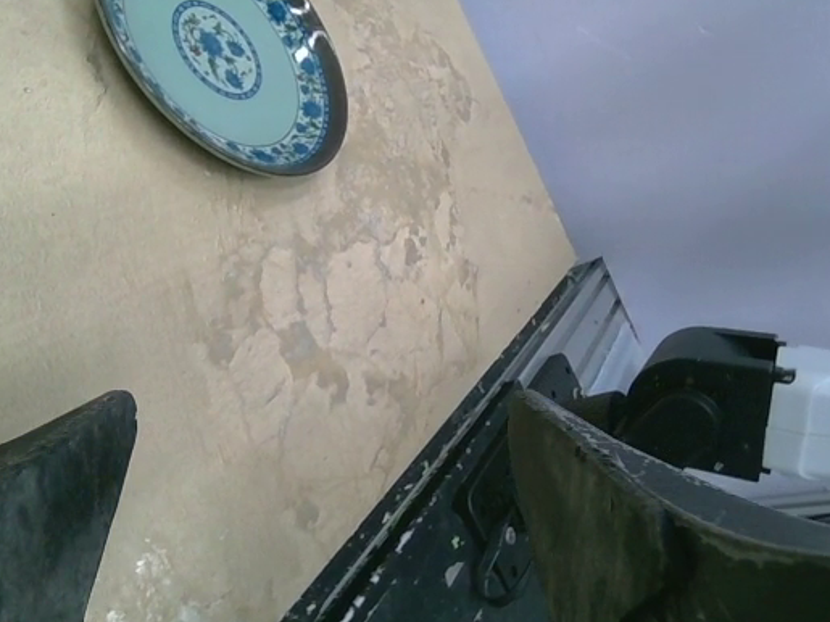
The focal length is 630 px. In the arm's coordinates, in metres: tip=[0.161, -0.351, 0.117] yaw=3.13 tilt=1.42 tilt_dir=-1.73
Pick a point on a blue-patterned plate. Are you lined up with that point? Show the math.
Blue-patterned plate: pixel (213, 29)
Where the gripper would land if lowered vertically: (109, 483)
Error right in the image ≈ 0.001 m
Error up in the image ≈ 0.224 m
Image right, in the arm's axes = (cos(yaw), sin(yaw)) = (cos(3.13), sin(3.13)) = (-1.000, 0.012)
Image up, in the arm's axes = (-sin(yaw), cos(yaw)) = (-0.012, -1.000)
Move = error right × image right + error up × image up = 0.001 × (-1.000, 0.012) + 0.224 × (-0.012, -1.000) = (-0.004, -0.224) m
Target = tip + move = (0.161, -0.351) + (-0.004, -0.224) = (0.157, -0.575) m
Length of the move = √((-0.004)² + (-0.224)²) = 0.224 m
Lined up (within 0.02 m)? 0.224 ≥ 0.02, so no
